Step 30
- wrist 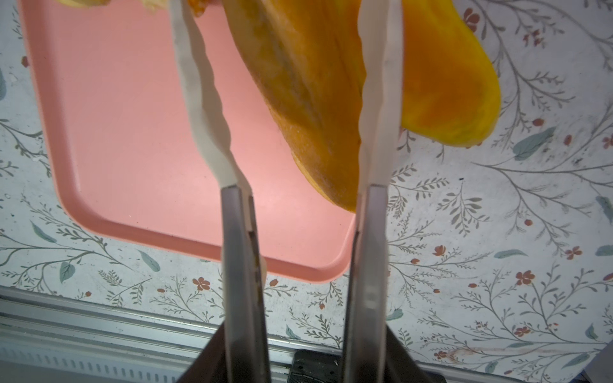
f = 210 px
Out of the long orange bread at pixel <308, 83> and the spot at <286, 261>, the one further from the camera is the spot at <286, 261>.
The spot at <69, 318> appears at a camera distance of two hundred fifty-nine millimetres.
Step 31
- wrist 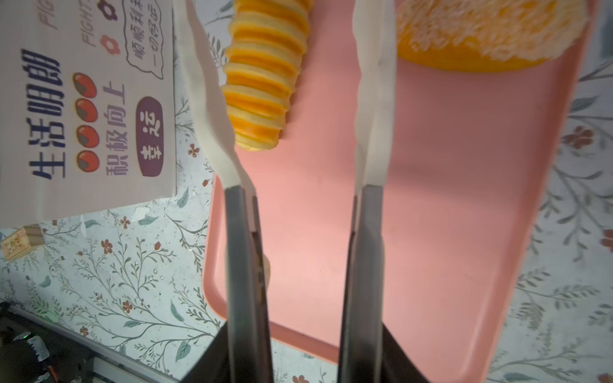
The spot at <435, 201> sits one hundred eighty-one millimetres from the camera.
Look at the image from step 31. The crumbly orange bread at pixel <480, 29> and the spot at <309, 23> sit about one hundred thirty-two millimetres from each other.
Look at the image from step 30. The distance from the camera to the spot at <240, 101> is one hundred sixty-five millimetres.
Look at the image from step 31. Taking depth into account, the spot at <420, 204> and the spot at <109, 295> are three hundred ninety-two millimetres apart.
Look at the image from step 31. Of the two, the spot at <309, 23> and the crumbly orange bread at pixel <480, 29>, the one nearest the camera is the crumbly orange bread at pixel <480, 29>.
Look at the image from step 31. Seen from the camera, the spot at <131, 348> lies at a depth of two hundred eighty-one millimetres.
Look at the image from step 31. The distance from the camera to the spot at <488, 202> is one hundred seventy-two millimetres.
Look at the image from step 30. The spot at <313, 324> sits two hundred fifty-two millimetres from the camera.
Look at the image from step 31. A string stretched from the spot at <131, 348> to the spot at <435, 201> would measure four hundred millimetres.
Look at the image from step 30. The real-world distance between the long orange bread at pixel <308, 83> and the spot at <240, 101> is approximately eighty-three millimetres.
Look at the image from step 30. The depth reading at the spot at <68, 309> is two hundred fifty-five millimetres.
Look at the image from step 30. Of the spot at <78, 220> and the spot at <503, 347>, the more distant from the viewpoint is the spot at <503, 347>.
